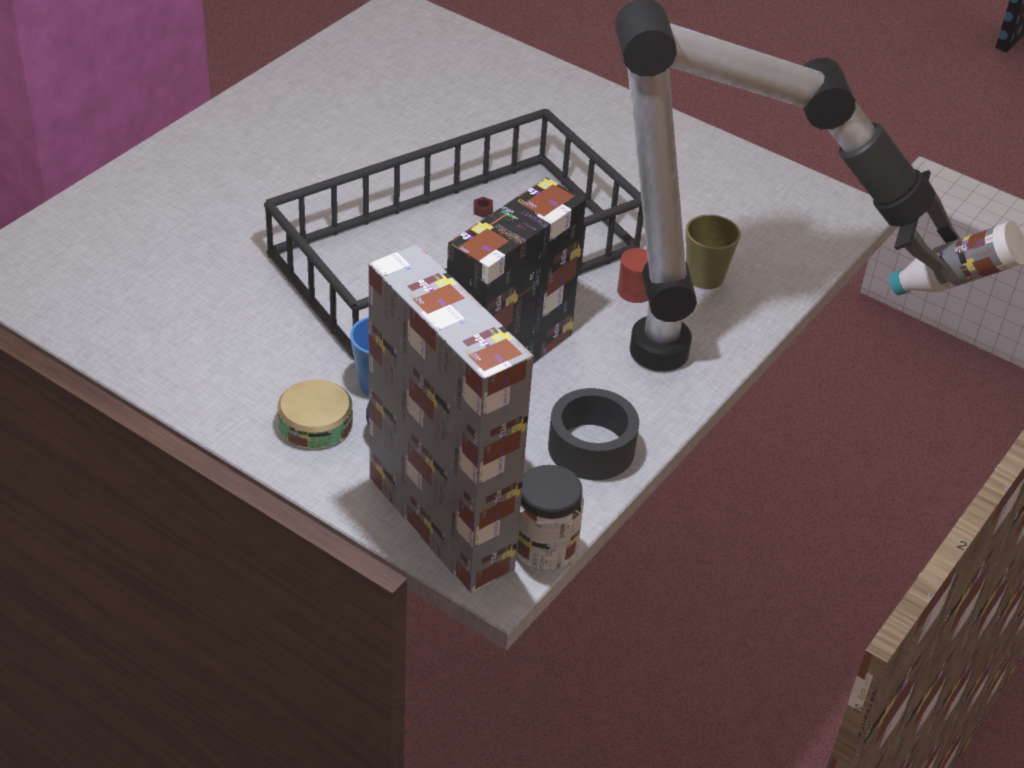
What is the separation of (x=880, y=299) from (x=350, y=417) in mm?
1613

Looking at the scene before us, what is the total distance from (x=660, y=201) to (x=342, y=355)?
0.43 metres

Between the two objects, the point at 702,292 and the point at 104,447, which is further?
the point at 702,292

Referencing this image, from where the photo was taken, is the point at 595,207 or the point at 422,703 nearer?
the point at 595,207

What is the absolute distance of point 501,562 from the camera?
173.0 cm

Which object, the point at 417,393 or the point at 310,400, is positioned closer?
the point at 417,393

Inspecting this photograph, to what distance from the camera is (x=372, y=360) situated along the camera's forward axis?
67.23 inches

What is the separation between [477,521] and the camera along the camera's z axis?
1.66 meters

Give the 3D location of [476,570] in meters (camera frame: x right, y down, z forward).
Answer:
(-0.037, 0.193, 1.710)

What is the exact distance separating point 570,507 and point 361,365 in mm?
341

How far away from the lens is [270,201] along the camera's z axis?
2049 millimetres

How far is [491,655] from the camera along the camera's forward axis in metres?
2.54

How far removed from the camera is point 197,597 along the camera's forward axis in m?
1.61

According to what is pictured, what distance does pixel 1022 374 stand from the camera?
3078 millimetres

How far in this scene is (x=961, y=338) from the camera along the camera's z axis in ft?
10.28

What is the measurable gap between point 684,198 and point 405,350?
2.422 ft

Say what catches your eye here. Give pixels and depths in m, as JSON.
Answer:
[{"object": "box", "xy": [447, 415], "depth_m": 1.608}]

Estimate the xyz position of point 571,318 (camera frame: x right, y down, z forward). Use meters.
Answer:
(0.072, -0.080, 2.010)
